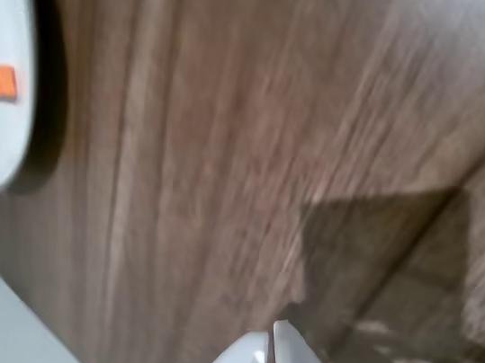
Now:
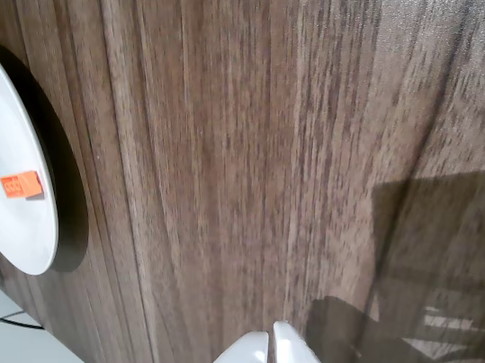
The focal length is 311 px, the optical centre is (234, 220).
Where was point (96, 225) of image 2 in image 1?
[73, 148]
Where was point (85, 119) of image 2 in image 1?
[93, 17]
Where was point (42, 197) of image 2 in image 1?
[14, 101]
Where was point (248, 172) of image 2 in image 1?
[283, 127]
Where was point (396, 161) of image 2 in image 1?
[461, 153]
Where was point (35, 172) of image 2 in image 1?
[13, 70]
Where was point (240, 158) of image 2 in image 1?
[279, 110]
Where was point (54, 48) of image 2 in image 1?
out of view
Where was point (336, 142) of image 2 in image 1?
[401, 116]
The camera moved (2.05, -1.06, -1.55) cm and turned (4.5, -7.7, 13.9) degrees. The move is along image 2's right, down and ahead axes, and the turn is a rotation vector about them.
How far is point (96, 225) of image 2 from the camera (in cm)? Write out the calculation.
Match in image 1: (73, 148)
Lens distortion: small
With the camera's turn undone = (73, 148) rotated by (-4.5, 7.7, -13.9) degrees = (115, 210)
Disparity in x = 115 - 96 = 19 px
Pixels from centre = 115 - 234 = -119 px
Depth = (focal length × move right - pixels from centre × move ahead) / disparity = (311 × 2.05 - (-119) × (-1.55)) / 19 = (637.55 - 184.45) / 19 = 453.1 / 19 = 23.8 cm
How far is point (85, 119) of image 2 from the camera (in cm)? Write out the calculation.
Match in image 1: (93, 17)
Lens distortion: small
With the camera's turn undone = (93, 17) rotated by (-4.5, 7.7, -13.9) degrees = (108, 91)
Disparity in y = 91 - 119 = -28 px
Pixels from centre = 91 - 220 = -129 px
Depth = (focal length × move down - pixels from centre × move ahead) / disparity = (311 × (-1.06) - (-129) × (-1.55)) / (-28) = (-329.66 - 199.95) / (-28) = -529.61 / (-28) = 18.9 cm
